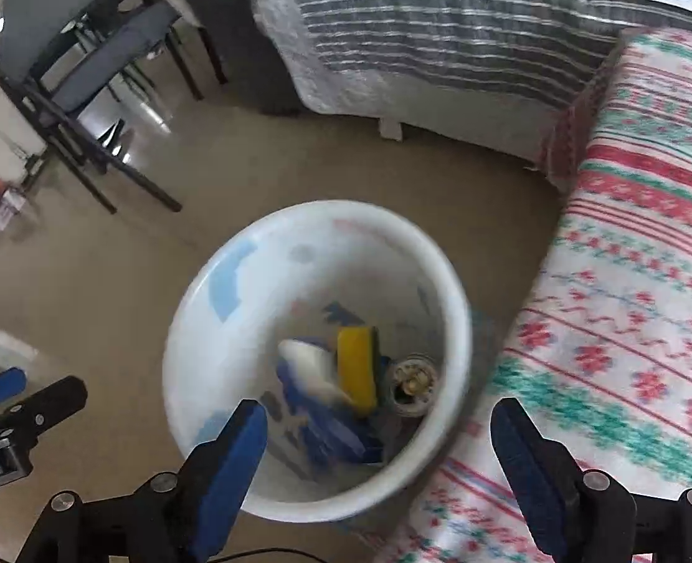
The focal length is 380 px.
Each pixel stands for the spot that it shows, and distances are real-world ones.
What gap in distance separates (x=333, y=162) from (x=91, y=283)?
75.5 centimetres

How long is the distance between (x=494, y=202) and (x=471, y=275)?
133 millimetres

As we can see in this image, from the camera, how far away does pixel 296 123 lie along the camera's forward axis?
0.863 metres

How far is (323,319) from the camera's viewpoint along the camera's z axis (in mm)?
345

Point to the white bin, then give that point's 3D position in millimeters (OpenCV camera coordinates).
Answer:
(228, 317), at (-84, 24, 265)

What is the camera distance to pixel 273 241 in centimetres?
25.5

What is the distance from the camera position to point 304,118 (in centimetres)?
86.0

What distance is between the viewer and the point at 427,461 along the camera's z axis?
0.498ft

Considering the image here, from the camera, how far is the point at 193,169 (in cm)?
95.7

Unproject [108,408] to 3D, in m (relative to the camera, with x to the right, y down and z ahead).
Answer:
(-0.512, 0.255, 0.672)

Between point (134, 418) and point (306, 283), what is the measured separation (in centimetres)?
56.9

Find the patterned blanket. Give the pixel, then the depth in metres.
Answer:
[689, 335], 0.115 metres

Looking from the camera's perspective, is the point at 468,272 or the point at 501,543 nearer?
the point at 501,543

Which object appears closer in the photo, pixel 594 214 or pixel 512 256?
pixel 594 214

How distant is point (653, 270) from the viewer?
135 mm

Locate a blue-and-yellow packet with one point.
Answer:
(324, 418)

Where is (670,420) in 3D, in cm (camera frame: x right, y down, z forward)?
(12.7, 5.3, 10.4)

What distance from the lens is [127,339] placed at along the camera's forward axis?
0.738 m

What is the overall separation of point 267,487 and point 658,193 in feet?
0.883

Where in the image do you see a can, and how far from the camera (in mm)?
(412, 385), 269 mm

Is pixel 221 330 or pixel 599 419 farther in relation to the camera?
pixel 221 330
